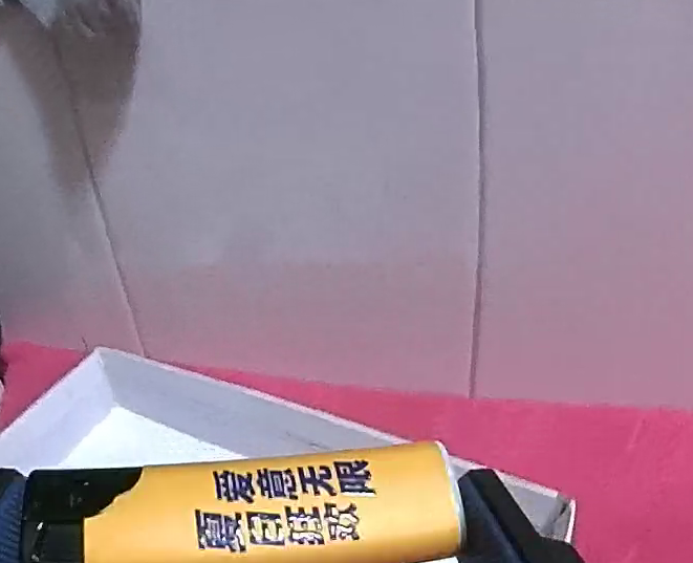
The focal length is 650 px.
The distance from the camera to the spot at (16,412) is 0.343 m.
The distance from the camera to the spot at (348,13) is 0.251 m.
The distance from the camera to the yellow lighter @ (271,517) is 0.102 m.
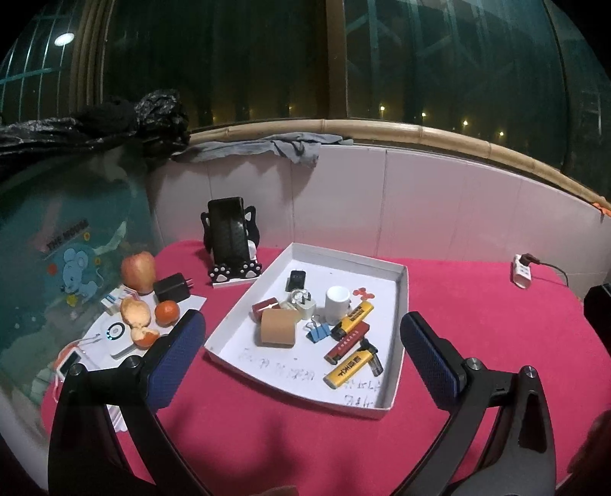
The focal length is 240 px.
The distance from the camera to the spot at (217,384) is 0.268 m.
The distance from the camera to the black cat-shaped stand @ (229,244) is 0.456 m.
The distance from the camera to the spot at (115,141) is 0.294 m.
